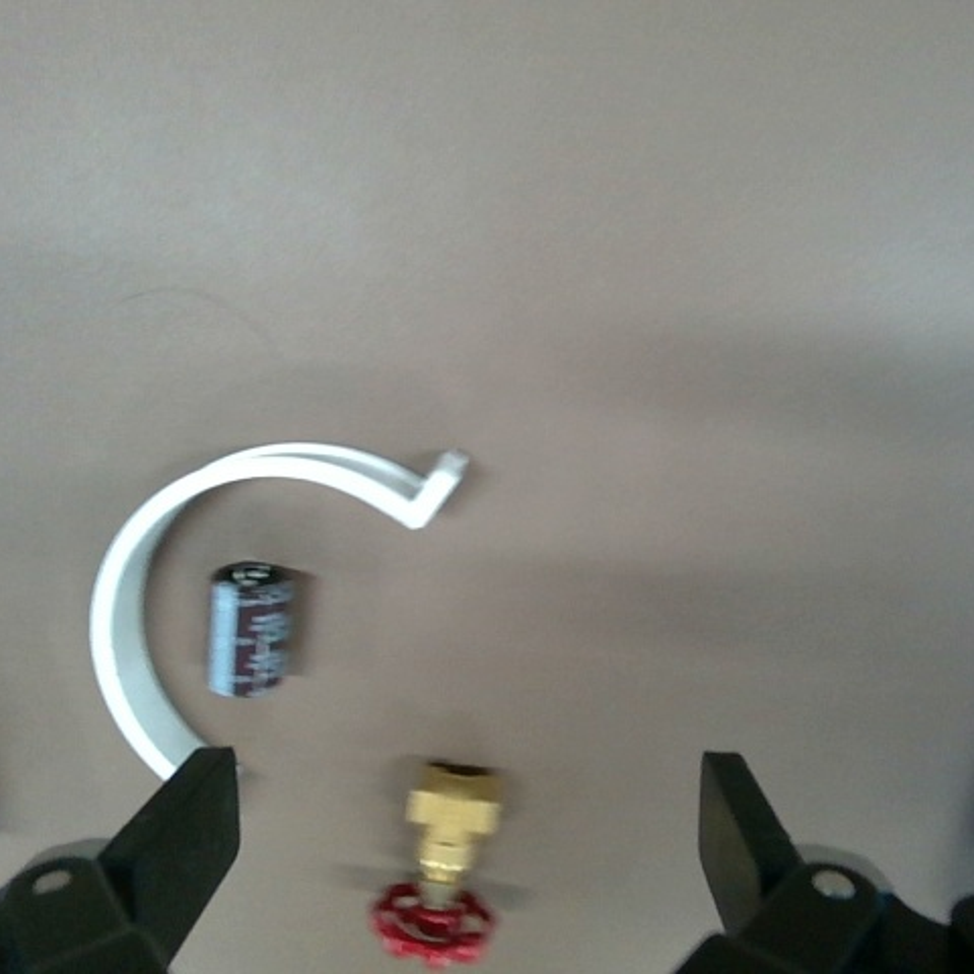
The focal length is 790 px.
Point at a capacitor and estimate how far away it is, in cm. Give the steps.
Location: (254, 628)
Opposite edges: (251, 563), (251, 694)
Size in pixels = 694 − 563 = 131 px
Physical size ≈ 5.3 cm
Depth = focal length × physical size / size in pixels = 790 × 5.3 / 131 = 32.0 cm
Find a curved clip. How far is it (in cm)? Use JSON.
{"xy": [116, 619], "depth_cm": 31.0}
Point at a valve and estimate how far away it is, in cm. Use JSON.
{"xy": [437, 875], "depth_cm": 32.6}
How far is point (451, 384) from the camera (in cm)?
30.0
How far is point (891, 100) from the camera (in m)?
0.270
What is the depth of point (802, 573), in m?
0.316
